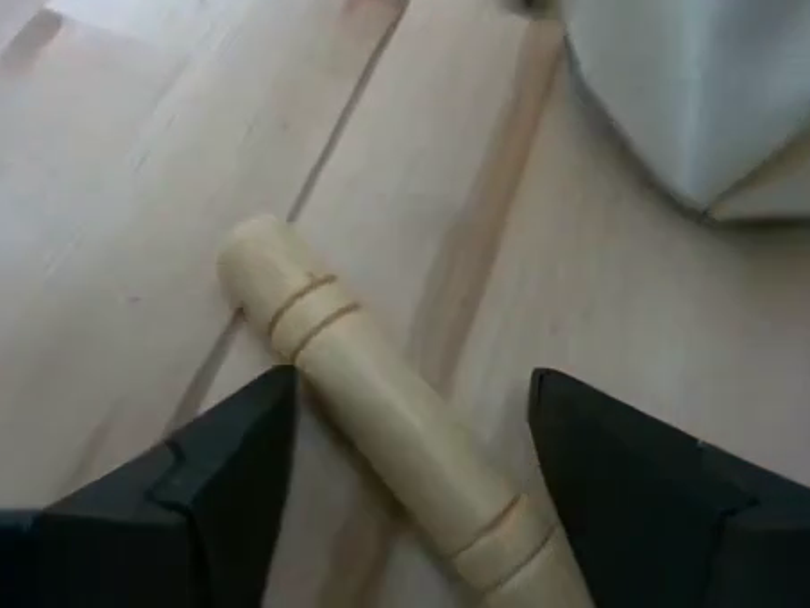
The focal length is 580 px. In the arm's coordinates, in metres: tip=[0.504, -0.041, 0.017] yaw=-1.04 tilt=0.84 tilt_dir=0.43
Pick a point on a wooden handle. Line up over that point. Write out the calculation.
Wooden handle: at (358, 394)
Going straight down, the gripper lands at: (416, 392)
Gap right in the image ≈ -0.012 m
Gap up in the image ≈ -0.002 m
Image right, in the arm's axes = (cos(yaw), sin(yaw)) = (cos(-1.04), sin(-1.04)) = (0.506, -0.862)
Image up, in the arm's axes = (-sin(yaw), cos(yaw)) = (0.862, 0.506)
Move = gap right × image right + gap up × image up = -0.012 × (0.506, -0.862) + (-0.002) × (0.862, 0.506) = (-0.008, 0.009) m
Target = tip + move = (0.504, -0.041) + (-0.008, 0.009) = (0.496, -0.032) m
Distance to move = √((-0.008)² + 0.009²) = 0.012 m
Lined up before the move (within 0.02 m)? 0.012 < 0.02, so yes
